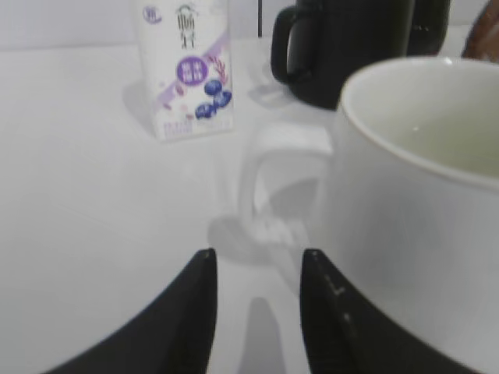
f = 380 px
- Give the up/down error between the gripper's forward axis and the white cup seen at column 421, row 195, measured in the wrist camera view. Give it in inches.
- 1.4 inches up
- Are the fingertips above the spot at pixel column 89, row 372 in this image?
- yes
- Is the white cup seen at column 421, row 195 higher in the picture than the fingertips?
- yes
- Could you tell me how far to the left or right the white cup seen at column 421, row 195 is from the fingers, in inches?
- 1.6 inches to the right
